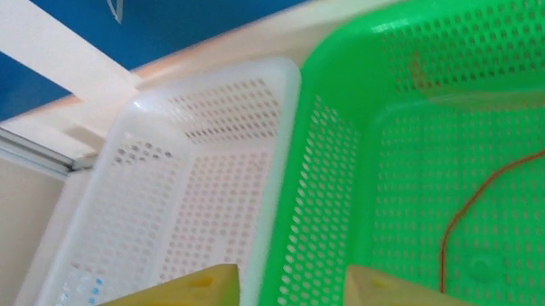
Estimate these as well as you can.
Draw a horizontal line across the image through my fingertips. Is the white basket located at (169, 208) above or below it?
above

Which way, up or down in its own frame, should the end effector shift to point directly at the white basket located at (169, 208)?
down

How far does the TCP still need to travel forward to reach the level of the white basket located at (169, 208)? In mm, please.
304mm

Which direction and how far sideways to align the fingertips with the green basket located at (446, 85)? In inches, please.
right by 5in

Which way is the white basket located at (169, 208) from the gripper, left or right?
left

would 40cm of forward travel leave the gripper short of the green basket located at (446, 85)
no

